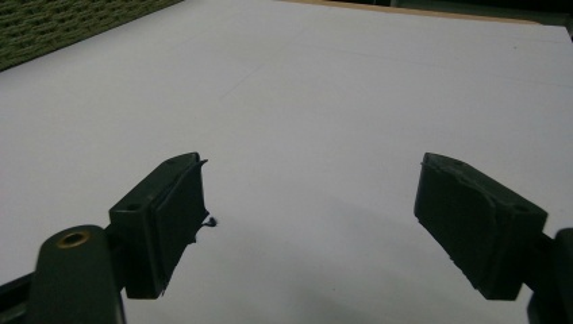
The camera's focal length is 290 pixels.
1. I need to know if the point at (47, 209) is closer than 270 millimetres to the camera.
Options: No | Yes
Yes
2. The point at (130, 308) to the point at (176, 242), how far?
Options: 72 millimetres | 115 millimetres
72 millimetres
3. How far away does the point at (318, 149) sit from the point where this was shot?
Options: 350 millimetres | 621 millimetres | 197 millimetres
197 millimetres
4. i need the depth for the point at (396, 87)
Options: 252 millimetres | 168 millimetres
252 millimetres
